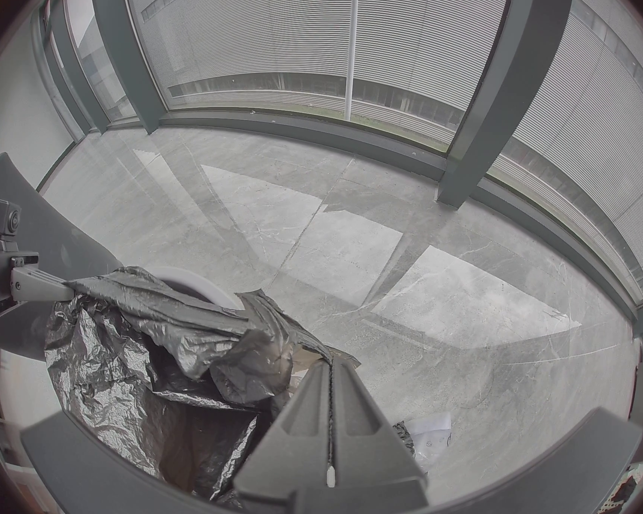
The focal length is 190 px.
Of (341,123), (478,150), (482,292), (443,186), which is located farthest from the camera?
(341,123)

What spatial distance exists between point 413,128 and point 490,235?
14.09 inches

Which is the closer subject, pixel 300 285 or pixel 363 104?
pixel 300 285

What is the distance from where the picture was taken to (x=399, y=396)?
272 mm

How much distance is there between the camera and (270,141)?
555 millimetres

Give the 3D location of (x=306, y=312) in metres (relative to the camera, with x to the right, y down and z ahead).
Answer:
(-0.026, 0.093, 0.318)

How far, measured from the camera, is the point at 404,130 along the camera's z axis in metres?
0.465

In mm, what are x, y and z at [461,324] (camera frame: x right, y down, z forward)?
(280, 135, 320)

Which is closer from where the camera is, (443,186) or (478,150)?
(478,150)

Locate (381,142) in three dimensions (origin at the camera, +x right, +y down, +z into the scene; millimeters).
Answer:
(164, -315, 472)

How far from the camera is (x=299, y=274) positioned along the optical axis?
0.351 metres

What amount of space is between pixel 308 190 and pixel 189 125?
75.5cm

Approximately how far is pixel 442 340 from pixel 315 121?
2.185 ft

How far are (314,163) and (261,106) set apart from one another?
1.185 feet

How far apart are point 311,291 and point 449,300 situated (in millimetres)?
279

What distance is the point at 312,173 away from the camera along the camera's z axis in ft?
1.556

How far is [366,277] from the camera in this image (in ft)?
1.124

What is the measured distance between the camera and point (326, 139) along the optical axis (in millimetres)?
523

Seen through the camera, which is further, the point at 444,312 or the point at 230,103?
the point at 230,103

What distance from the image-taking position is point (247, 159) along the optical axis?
1.698 ft

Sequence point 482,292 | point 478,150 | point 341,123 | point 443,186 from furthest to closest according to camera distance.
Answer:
point 341,123 > point 443,186 > point 482,292 > point 478,150

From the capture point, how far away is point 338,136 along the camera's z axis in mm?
499

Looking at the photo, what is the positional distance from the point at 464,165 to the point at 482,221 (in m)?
0.176
